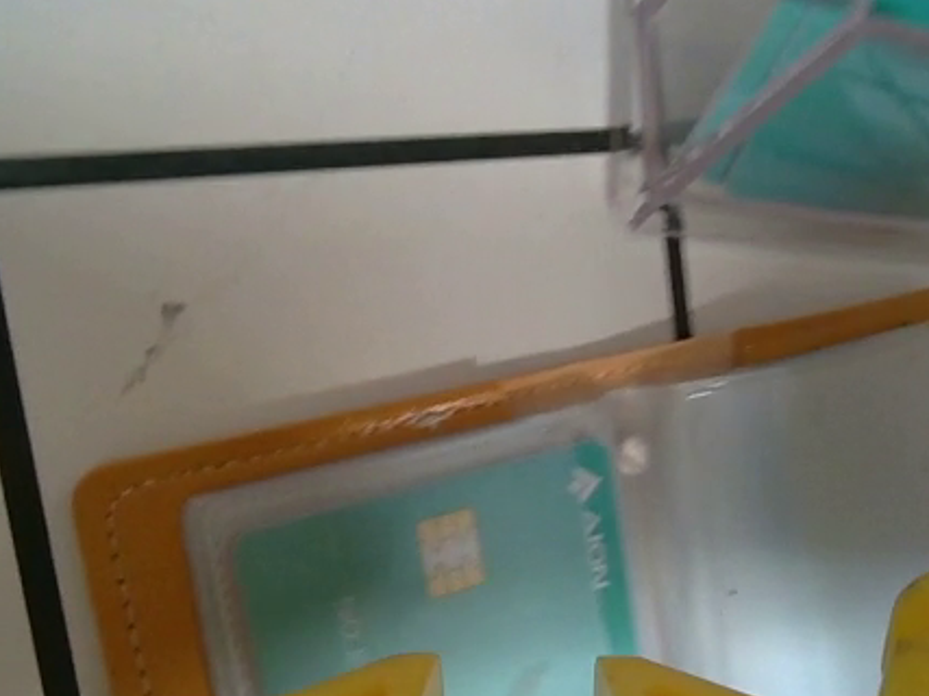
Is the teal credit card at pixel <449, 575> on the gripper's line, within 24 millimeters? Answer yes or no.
yes

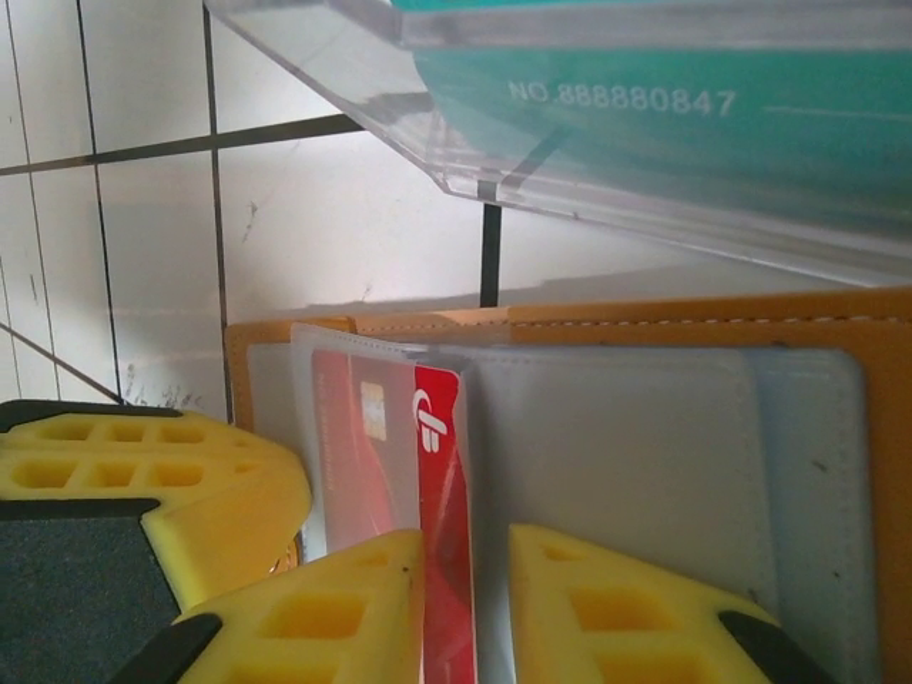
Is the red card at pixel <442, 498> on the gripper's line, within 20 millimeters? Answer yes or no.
yes

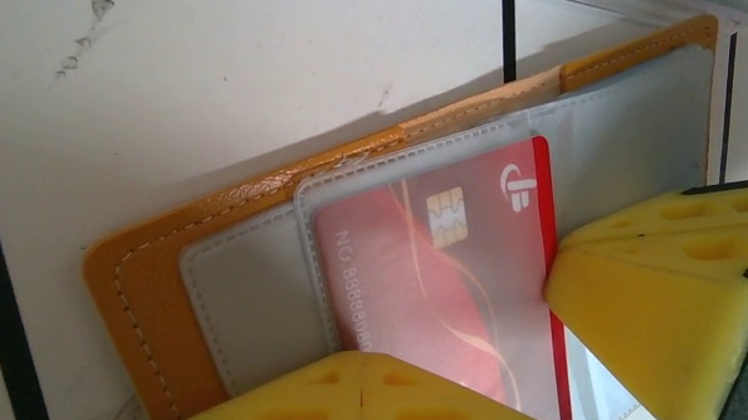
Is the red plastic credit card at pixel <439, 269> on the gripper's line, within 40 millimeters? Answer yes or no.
yes

